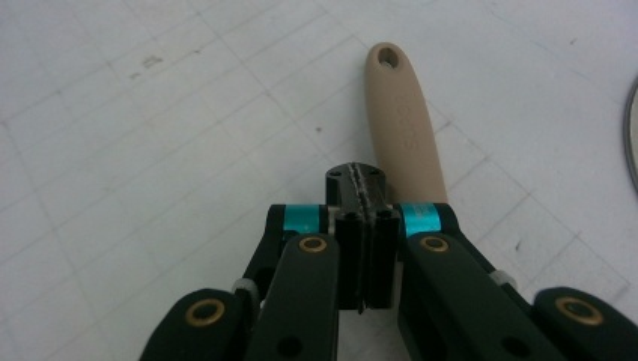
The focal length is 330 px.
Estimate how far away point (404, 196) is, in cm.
9.4
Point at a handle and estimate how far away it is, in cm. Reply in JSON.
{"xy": [407, 154], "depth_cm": 11.6}
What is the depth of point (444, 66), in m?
0.14
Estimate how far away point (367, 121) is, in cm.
13.1
